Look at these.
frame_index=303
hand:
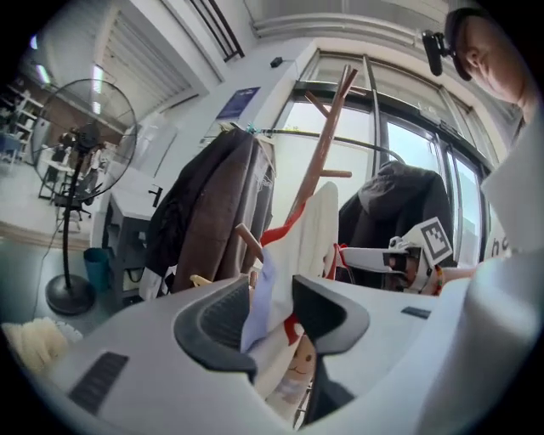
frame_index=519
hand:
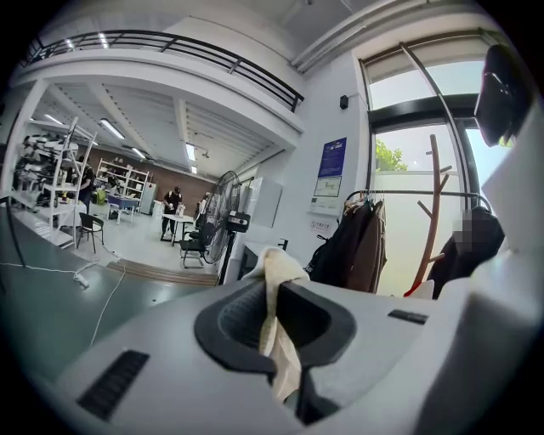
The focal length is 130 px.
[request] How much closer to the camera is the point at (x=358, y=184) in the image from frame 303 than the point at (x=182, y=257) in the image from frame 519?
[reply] 164.1 cm
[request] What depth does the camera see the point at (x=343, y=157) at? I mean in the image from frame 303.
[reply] 95.8 cm
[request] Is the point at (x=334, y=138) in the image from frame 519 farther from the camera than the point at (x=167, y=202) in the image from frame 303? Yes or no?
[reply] yes
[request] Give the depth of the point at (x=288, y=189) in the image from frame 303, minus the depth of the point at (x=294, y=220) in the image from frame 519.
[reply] -51.6 cm
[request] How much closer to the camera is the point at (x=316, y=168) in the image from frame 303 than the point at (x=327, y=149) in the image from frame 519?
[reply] 105.5 cm
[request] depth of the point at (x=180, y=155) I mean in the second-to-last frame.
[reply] 105.4 cm
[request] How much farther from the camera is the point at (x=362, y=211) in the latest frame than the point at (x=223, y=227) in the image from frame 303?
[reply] 23.8 cm
